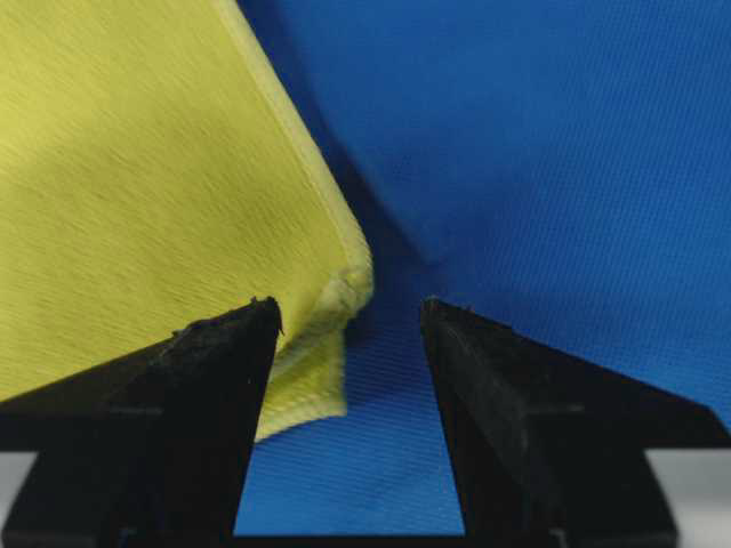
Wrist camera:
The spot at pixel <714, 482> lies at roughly 7 cm from the camera.
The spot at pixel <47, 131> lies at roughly 20 cm from the camera.
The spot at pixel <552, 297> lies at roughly 20 cm from the camera.
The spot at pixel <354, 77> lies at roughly 20 cm from the camera.
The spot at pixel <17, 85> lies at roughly 20 cm from the camera.
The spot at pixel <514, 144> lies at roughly 20 cm from the camera.
